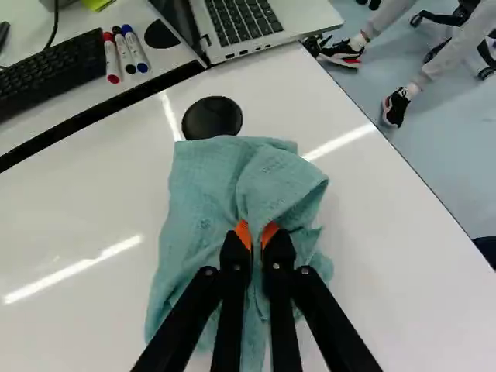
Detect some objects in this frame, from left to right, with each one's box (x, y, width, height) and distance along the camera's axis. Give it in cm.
- whiteboard marker: [103, 32, 19, 52]; 29.0 cm
- whiteboard marker: [112, 26, 24, 48]; 29.7 cm
- whiteboard marker: [122, 24, 28, 49]; 29.3 cm
- silver laptop: [150, 0, 193, 64]; 29.8 cm
- black keyboard: [205, 0, 79, 46]; 30.3 cm
- black sneaker: [320, 39, 45, 30]; 122.9 cm
- black sneaker: [382, 87, 29, 41]; 105.9 cm

